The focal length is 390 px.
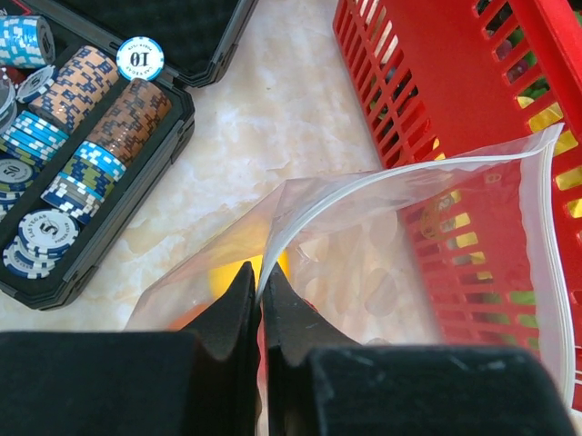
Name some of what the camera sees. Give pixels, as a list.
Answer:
- zip-top bag [415, 236]

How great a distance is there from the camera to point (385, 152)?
38.9 cm

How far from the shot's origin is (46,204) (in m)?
0.289

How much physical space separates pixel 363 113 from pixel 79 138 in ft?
0.921

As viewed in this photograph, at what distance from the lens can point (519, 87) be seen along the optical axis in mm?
218

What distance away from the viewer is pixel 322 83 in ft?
1.412

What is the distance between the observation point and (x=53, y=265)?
0.276 metres

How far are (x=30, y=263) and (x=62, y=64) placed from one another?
165mm

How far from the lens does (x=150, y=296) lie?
0.327 m

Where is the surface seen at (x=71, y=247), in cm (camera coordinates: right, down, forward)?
(-16.4, 2.2, 28.0)

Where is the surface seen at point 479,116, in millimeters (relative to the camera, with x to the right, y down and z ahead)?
(117, -63, 252)

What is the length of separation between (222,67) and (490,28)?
0.208 meters

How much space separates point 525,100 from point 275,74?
260 millimetres

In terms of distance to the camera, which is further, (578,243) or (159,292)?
(159,292)

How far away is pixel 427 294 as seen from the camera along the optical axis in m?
0.367

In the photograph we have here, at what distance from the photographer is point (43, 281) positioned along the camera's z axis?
26.9 centimetres

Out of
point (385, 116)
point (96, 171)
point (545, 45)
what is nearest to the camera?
point (545, 45)

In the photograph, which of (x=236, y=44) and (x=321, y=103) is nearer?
(x=236, y=44)
